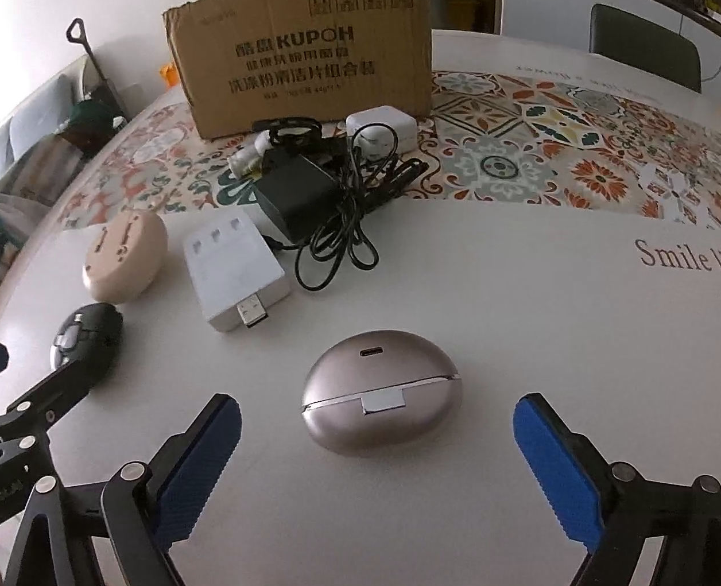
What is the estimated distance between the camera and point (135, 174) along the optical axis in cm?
31.1

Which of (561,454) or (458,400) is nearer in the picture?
(561,454)

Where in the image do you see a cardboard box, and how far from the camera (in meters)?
[308,54], 0.237 meters

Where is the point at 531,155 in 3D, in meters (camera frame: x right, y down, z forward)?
(0.139, -0.113, 0.251)

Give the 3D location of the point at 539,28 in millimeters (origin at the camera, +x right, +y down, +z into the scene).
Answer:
(556, -850, 786)

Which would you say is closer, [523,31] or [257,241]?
[257,241]

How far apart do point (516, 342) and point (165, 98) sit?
647 millimetres

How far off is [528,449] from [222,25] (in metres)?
0.331

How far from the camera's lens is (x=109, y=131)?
0.443 metres

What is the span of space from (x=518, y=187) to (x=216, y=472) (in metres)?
0.242

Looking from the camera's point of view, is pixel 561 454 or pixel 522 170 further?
pixel 522 170

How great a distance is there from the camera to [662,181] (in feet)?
0.746

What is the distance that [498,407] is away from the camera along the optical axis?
0.139 m

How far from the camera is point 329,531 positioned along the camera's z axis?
116 millimetres

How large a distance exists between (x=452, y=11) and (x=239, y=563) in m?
1.422

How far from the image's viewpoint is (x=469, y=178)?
0.770ft

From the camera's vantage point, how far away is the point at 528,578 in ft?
0.305

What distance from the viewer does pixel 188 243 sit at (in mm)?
202
